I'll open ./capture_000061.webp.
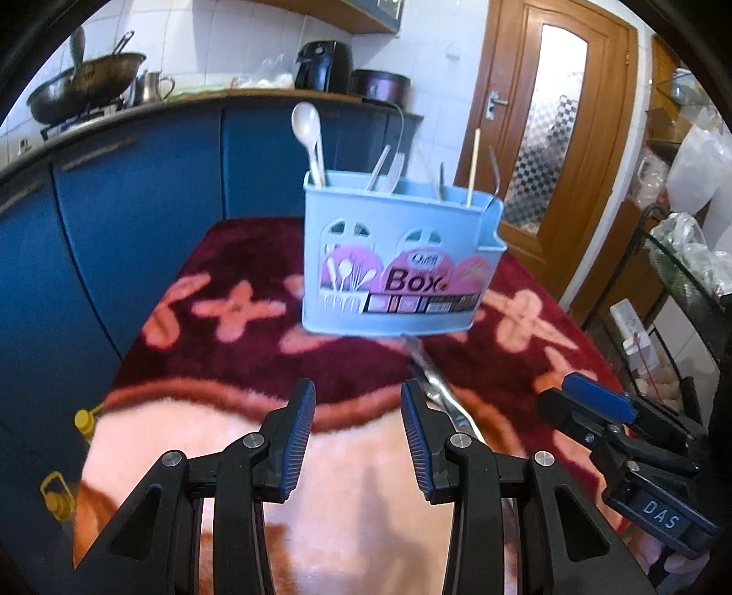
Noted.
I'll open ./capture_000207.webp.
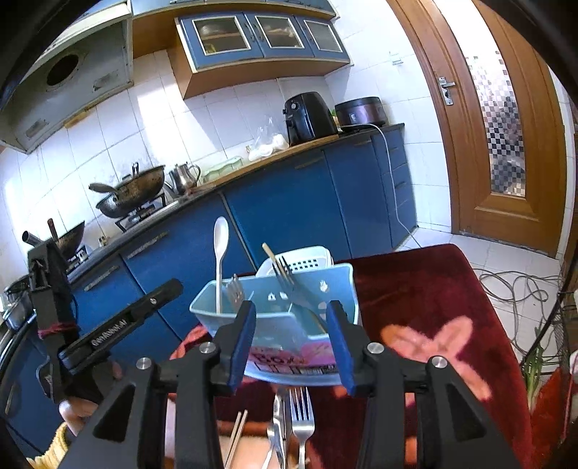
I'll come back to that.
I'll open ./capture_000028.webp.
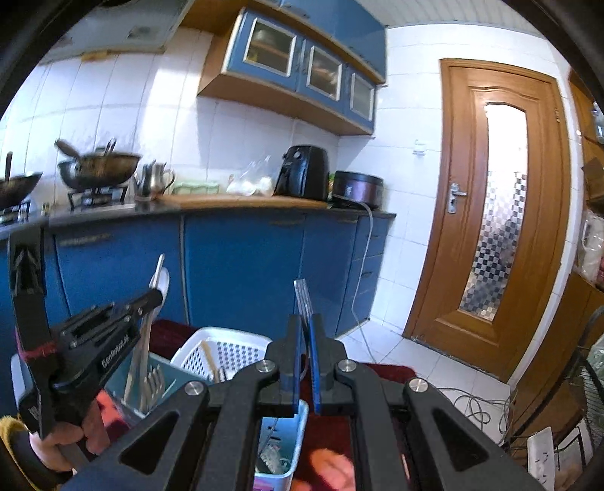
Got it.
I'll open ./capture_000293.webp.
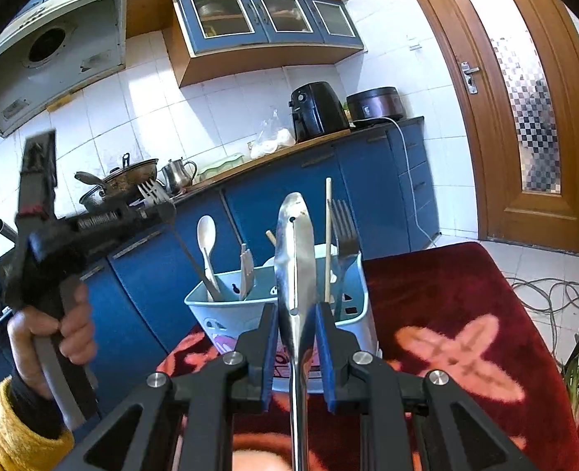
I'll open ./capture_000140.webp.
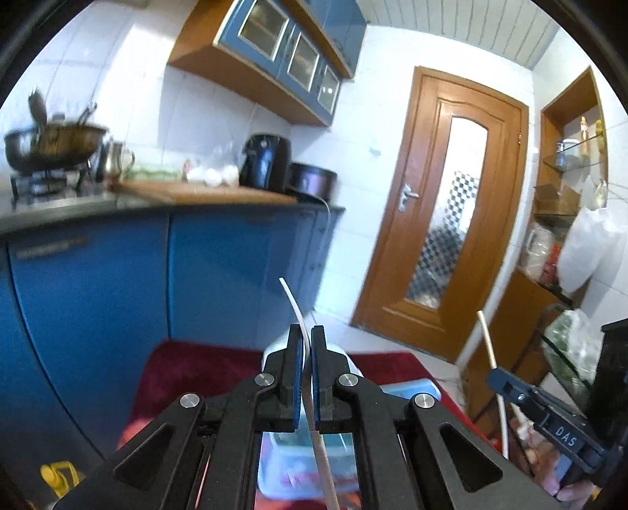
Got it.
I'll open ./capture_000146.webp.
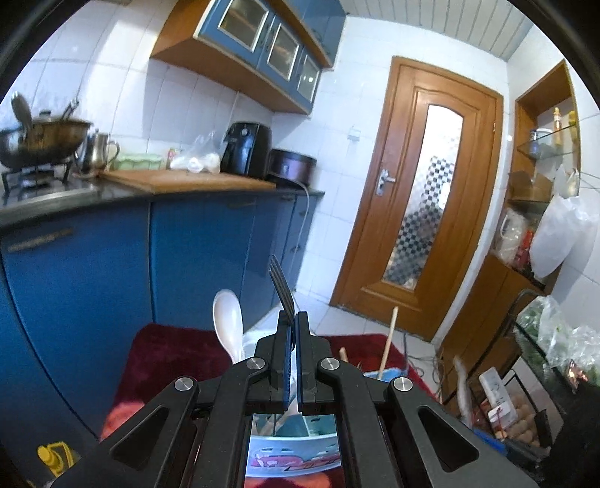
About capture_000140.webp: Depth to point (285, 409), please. around 6.7 cm
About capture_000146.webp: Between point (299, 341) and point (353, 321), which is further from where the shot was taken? point (353, 321)
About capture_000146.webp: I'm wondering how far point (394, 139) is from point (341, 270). around 98.4 cm
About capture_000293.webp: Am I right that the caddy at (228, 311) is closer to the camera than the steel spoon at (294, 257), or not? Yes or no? no
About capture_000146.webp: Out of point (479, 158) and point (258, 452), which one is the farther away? point (479, 158)
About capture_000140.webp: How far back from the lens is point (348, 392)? around 7.1 cm
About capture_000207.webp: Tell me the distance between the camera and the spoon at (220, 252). around 29.0 cm
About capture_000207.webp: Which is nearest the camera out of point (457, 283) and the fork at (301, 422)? the fork at (301, 422)
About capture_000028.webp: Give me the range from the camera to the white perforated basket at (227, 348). around 32.5 cm
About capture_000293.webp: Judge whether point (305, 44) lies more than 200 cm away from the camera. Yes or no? no
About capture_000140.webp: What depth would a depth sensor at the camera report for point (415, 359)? around 51.5 cm
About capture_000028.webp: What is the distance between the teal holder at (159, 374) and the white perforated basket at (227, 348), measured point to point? around 15.0 cm
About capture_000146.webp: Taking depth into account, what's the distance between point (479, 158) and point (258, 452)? around 173.5 cm
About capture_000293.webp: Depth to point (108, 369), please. around 54.8 cm
